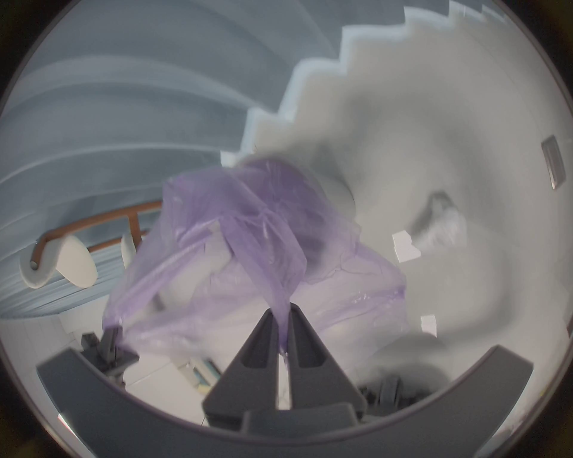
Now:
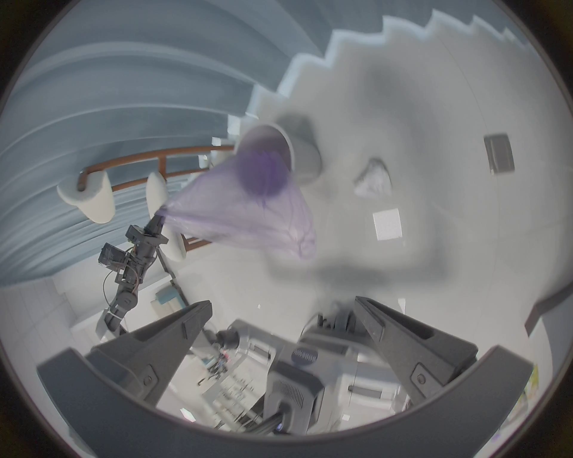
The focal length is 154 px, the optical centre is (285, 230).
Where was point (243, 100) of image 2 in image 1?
[235, 130]
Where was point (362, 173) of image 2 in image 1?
[419, 216]
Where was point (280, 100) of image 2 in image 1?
[284, 125]
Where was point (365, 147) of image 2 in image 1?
[420, 177]
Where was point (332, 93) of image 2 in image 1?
[358, 104]
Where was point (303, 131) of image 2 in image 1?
[323, 162]
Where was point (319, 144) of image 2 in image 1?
[349, 180]
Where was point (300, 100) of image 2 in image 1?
[312, 120]
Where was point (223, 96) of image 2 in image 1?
[206, 127]
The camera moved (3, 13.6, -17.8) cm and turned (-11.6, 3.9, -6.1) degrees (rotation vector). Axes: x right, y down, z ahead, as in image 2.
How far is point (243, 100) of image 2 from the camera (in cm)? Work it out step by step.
Match in image 1: (235, 130)
Lens distortion: too large to triangulate
Depth: about 53.0 cm
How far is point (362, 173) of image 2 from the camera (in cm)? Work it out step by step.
Match in image 1: (419, 216)
Lens distortion: too large to triangulate
Depth: about 47.2 cm
